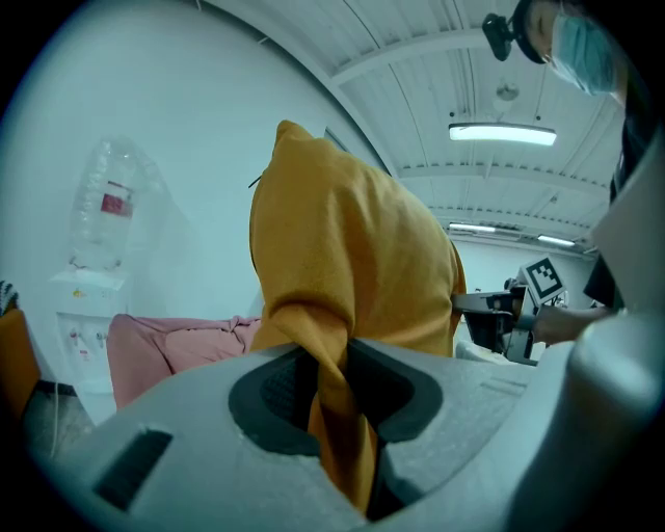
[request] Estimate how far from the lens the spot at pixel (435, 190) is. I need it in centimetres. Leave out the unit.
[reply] 279.1
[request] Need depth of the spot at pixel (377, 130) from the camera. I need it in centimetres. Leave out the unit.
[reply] 171.2
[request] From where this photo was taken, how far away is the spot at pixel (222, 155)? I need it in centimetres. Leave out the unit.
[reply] 71.1
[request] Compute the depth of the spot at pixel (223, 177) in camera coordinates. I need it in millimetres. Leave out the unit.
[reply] 751
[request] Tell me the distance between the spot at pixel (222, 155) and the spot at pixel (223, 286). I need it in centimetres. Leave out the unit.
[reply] 79.8
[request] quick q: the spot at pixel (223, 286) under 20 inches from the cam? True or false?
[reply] False
